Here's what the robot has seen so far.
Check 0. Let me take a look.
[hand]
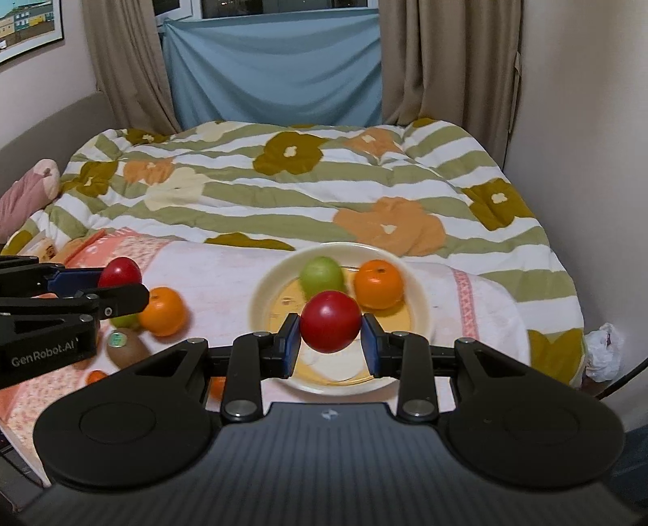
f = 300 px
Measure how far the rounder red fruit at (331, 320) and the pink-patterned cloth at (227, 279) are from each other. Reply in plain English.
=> Straight line: 29.0 cm.
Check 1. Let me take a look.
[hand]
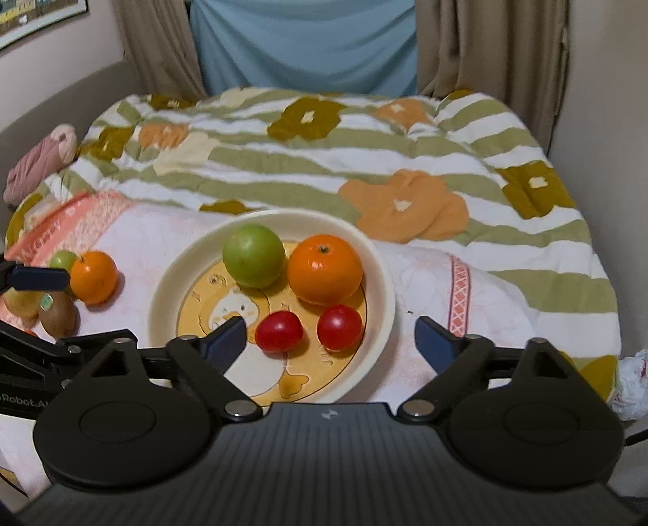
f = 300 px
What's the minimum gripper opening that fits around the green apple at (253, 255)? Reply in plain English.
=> I'd estimate 5.3 cm.
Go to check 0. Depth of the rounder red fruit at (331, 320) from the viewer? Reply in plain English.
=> Roughly 13.1 cm from the viewpoint.
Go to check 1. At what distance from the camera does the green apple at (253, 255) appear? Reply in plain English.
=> It's 23.3 cm away.
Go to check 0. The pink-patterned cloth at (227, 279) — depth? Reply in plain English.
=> It's 38.6 cm away.
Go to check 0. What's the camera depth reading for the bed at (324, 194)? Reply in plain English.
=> Depth: 84.2 cm.
